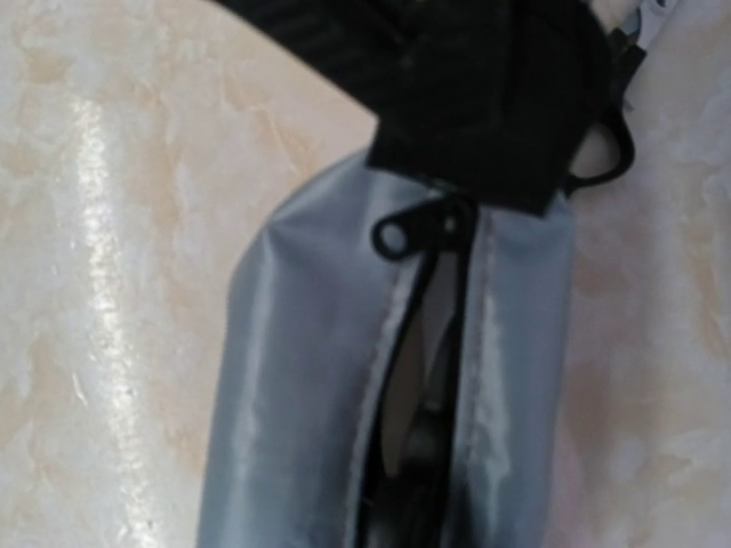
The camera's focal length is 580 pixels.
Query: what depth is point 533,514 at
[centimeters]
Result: 9.9 cm
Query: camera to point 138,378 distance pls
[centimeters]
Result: 19.8 cm
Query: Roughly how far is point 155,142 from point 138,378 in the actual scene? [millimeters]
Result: 85 mm
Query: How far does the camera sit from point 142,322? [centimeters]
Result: 19.9 cm
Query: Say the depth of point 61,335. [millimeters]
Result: 199 mm
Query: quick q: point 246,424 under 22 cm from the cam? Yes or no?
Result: Yes
